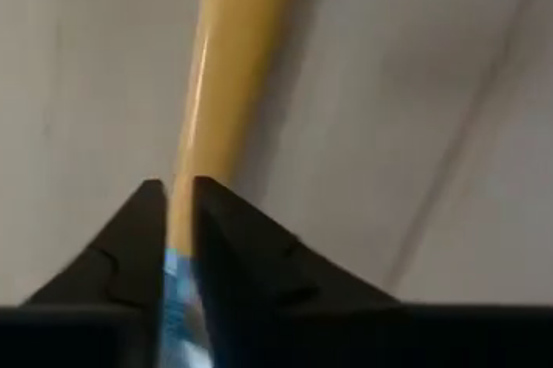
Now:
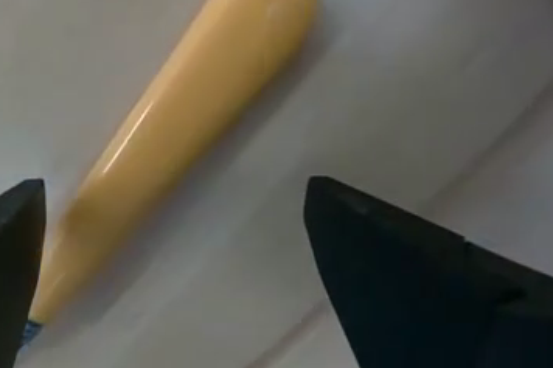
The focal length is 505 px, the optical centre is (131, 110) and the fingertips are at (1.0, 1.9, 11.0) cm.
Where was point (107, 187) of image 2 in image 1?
[201, 138]
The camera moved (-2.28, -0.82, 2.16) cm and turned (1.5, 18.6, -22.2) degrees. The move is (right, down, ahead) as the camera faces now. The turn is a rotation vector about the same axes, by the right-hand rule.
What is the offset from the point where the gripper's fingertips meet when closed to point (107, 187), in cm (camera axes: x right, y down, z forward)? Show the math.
Match in image 1: (201, 138)
Lens distortion: small
Corrected for the turn = (201, 138) rotated by (-1.5, -18.6, 22.2) degrees = (21, 144)
Shift in x = 21 − 107 = -86 px
Pixels from centre = 21 − 131 = -110 px
Depth = (focal length × move right − pixels from centre × move ahead) ÷ shift = (505 × (-2.28) − (-110) × 2.16) ÷ (-86) = (-1151.4 − (-237.6)) ÷ (-86) = -913.8 ÷ (-86) = 10.6 cm
Right of the camera = (x − centre x) × depth ÷ focal length = (107 − 131) × 10.6 ÷ 505 = -0.5 cm
Down from the camera = (y − centre y) × depth ÷ focal length = (187 − 110) × 10.6 ÷ 505 = 1.6 cm
Offset = (right, down, depth) − fingertips = (-0.5, 1.6, 10.6) − (1.0, 1.9, 11.0) = (-1.5, -0.3, -0.4) cm
Would closing now pinch that exact spot? yes
